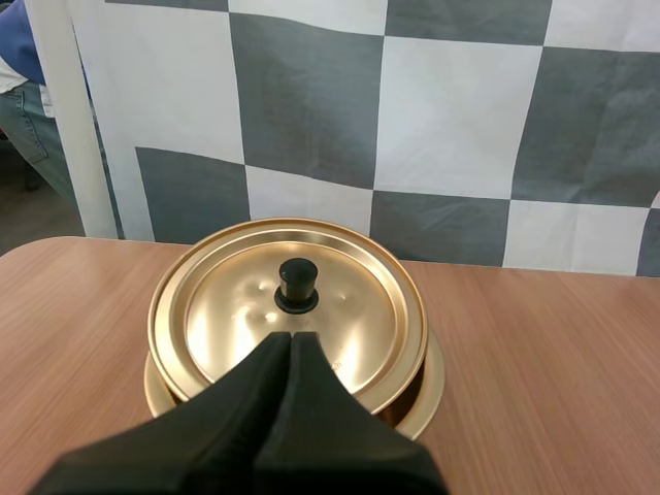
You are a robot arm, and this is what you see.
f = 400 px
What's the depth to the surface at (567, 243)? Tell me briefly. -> That's 46 cm.
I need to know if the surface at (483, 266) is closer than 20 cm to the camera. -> no
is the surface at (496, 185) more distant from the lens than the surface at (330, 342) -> yes
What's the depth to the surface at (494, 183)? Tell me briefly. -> Around 44 cm.
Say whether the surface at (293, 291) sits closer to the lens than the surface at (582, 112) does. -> yes
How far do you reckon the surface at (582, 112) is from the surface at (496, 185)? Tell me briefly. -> Around 11 cm, point to point.
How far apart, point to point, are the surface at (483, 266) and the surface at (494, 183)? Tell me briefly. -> roughly 10 cm
